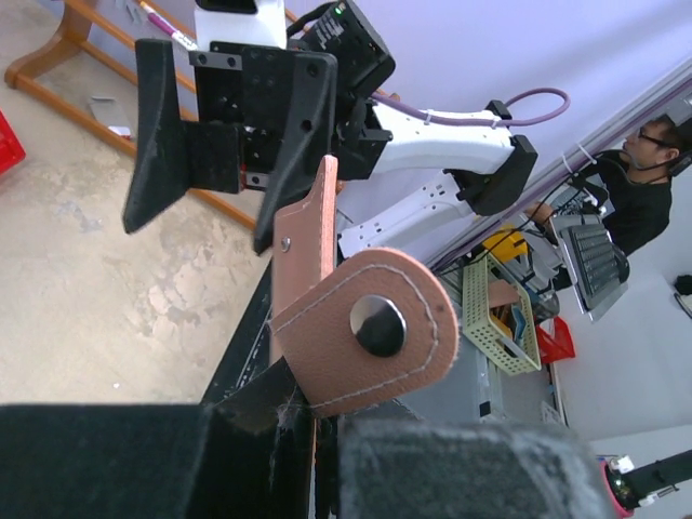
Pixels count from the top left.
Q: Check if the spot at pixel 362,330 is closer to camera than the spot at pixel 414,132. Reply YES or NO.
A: YES
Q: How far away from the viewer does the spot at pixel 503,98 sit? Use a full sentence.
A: The range from the camera to the spot at pixel 503,98 is 74.7 cm.
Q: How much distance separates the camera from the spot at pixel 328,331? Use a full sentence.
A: By my estimate, the spot at pixel 328,331 is 7.1 cm from the camera.
